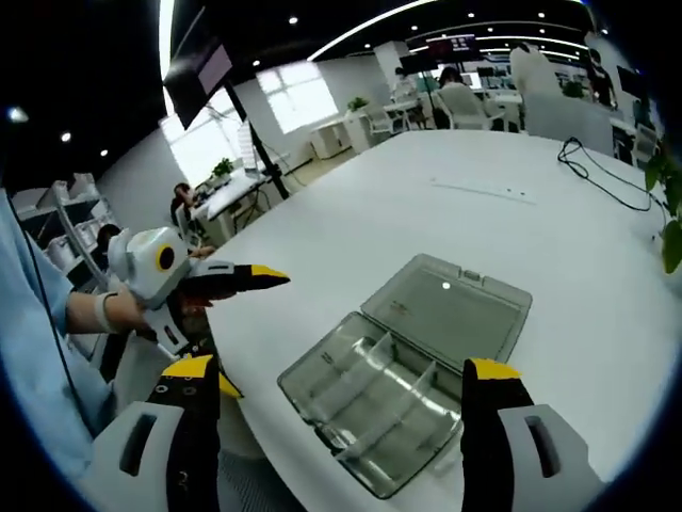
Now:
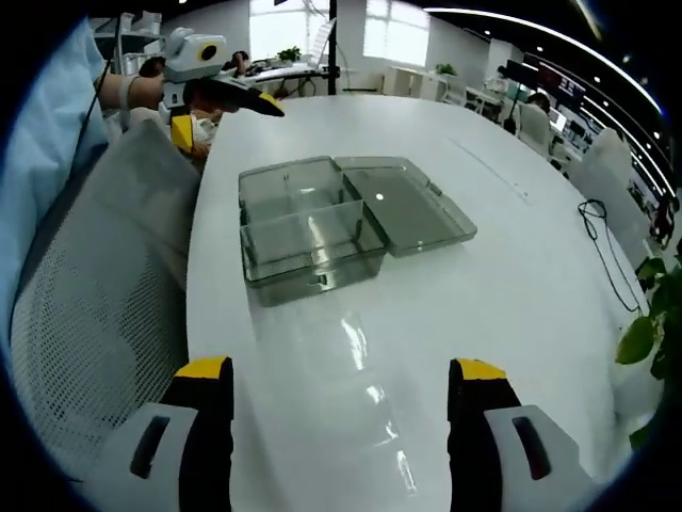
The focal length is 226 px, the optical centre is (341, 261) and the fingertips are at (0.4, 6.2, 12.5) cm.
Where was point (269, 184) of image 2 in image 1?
[319, 378]
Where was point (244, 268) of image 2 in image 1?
[371, 491]
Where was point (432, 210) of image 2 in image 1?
[479, 298]
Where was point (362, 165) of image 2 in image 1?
[388, 294]
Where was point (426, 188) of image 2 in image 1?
[460, 277]
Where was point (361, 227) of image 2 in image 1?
[438, 376]
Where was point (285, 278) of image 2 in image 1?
[411, 478]
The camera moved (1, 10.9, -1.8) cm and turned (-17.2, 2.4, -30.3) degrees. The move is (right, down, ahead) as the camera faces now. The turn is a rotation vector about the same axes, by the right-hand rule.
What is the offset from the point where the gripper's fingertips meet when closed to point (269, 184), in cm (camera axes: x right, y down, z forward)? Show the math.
Match in image 1: (319, 378)
Lens distortion: too large to triangulate
Depth ≈ 25.7 cm
Right of the camera ≈ -9.0 cm
Down from the camera ≈ -9.5 cm
Offset = (right, down, depth) − fingertips = (-9.0, -9.5, 25.7) − (0.4, 6.2, 12.5) = (-9.4, -15.7, 13.2) cm
Between the fingers? no
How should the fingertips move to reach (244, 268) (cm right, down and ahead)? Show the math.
Match in image 1: (371, 491)
Lens distortion: too large to triangulate
Depth ≈ 15.5 cm
Right of the camera ≈ -7.1 cm
Down from the camera ≈ 0.5 cm
Offset = (right, down, depth) − fingertips = (-7.1, 0.5, 15.5) − (0.4, 6.2, 12.5) = (-7.5, -5.7, 3.0) cm
Between the fingers? no
